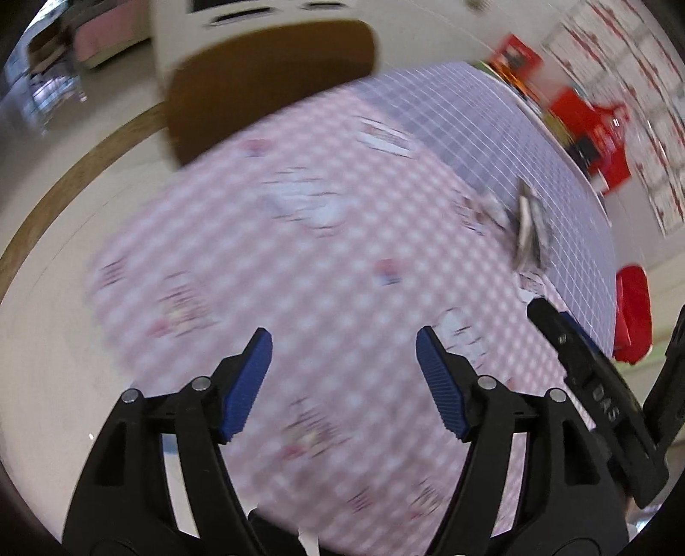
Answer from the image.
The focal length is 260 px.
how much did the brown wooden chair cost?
can't tell from the photo

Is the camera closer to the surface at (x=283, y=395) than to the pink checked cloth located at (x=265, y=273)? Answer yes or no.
Yes

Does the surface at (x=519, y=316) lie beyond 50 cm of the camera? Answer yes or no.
No

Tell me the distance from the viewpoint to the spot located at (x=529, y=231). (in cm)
Approx. 29.2 cm

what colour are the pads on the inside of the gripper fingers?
the pads are blue.

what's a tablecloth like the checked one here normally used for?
it's used to cover a table, to protect it or make it look nice.

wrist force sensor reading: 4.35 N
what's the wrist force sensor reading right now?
4.35 N

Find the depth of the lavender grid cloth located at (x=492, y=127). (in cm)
Approx. 46.8 cm

